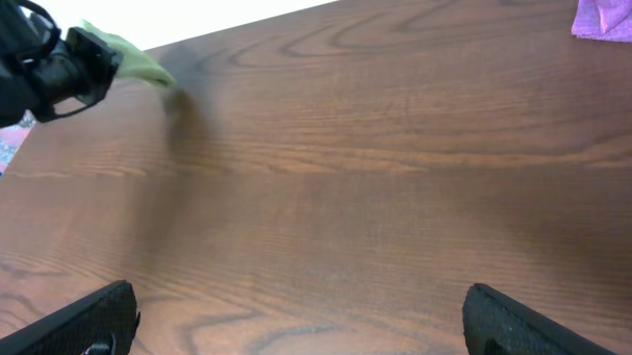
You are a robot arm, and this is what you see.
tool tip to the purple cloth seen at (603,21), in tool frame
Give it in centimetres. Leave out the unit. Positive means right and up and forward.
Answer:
[31.2, 8.2, 31.2]
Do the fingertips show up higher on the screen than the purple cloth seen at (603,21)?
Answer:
no
